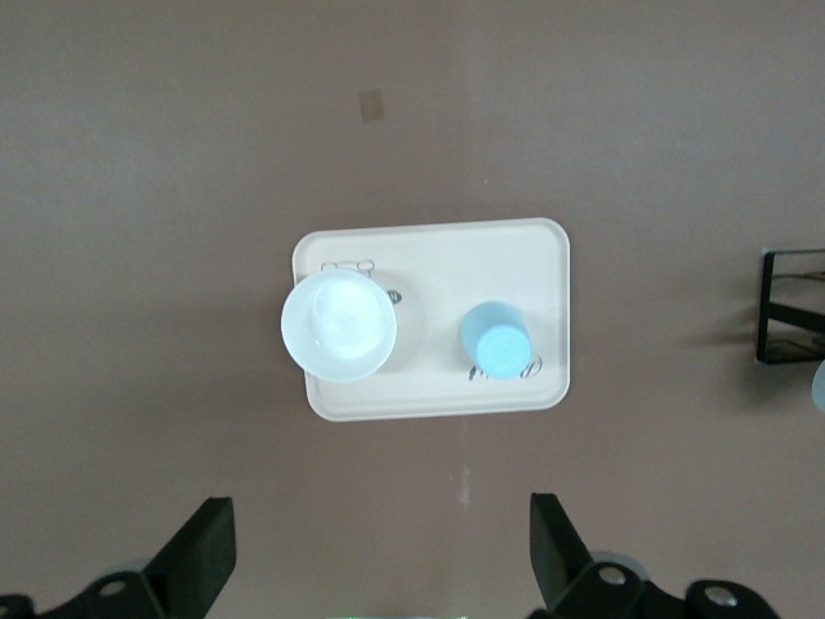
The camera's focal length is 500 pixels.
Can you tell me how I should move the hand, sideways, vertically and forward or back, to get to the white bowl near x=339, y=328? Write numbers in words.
left by eight centimetres, up by one centimetre, forward by forty centimetres
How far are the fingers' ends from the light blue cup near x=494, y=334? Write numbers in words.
thirty-three centimetres
